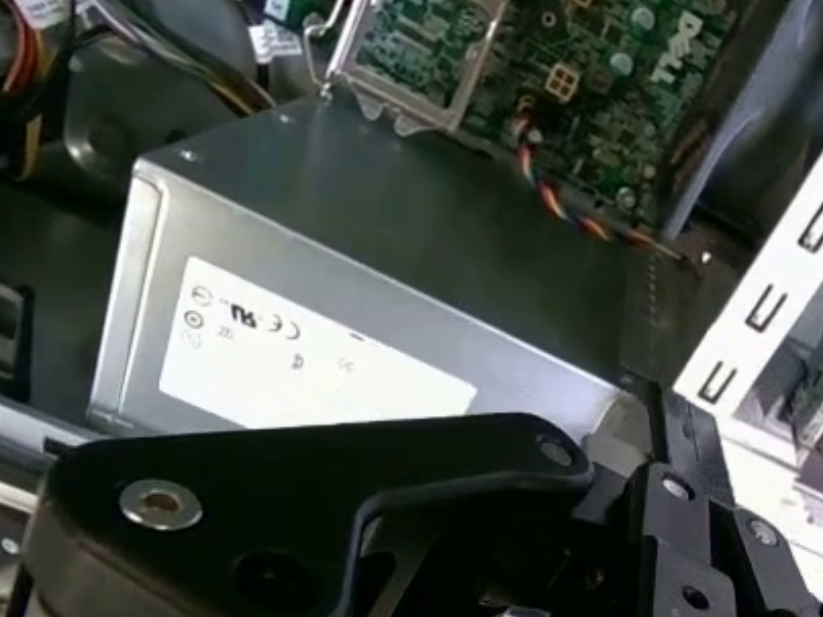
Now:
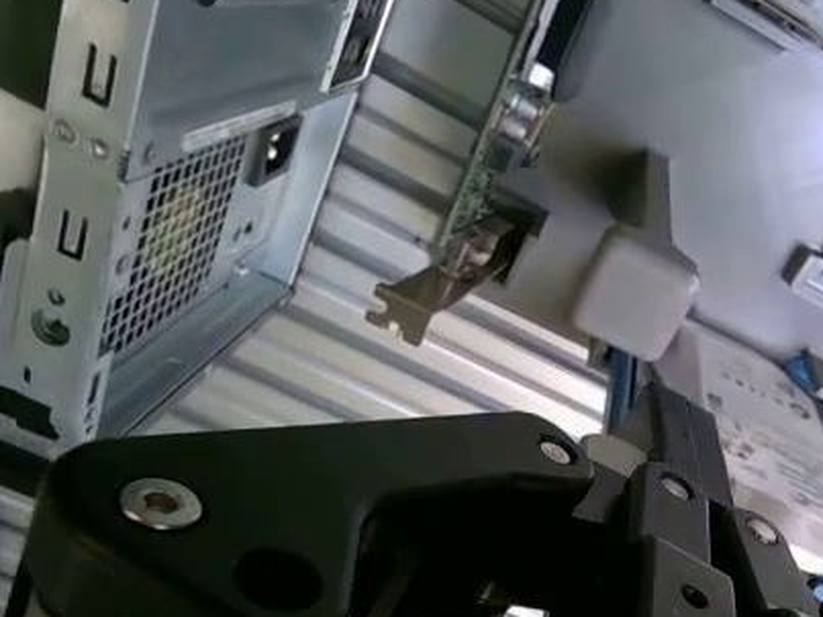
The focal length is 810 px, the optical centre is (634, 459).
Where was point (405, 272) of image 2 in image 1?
hidden
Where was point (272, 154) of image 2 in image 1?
hidden
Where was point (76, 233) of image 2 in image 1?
hidden
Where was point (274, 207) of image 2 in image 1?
hidden
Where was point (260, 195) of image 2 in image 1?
hidden
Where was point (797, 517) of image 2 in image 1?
out of view
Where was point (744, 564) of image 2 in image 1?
on the gripper
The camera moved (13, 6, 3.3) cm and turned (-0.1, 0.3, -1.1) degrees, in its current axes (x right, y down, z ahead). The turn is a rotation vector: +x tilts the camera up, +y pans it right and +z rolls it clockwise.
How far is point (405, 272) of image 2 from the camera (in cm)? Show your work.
Match in image 1: hidden, so can't triangulate
Depth by eye ≈ 36.3 cm
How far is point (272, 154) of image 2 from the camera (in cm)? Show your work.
Match in image 1: hidden, so can't triangulate
Depth by eye ≈ 29.8 cm
